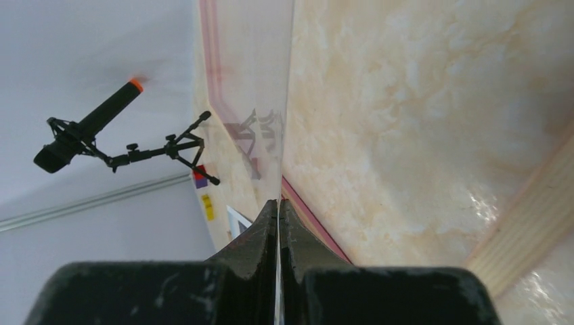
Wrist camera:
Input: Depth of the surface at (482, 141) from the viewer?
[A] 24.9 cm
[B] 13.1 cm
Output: [B] 13.1 cm
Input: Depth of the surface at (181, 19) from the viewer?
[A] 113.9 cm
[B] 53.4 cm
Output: [B] 53.4 cm
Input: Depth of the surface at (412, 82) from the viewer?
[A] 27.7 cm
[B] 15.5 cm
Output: [B] 15.5 cm
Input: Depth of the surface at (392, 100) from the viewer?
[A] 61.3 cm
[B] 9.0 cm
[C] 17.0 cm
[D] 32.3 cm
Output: [C] 17.0 cm
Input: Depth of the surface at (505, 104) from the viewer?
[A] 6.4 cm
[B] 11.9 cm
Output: [B] 11.9 cm
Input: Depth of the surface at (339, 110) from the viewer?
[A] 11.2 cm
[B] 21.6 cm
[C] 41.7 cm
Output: [B] 21.6 cm
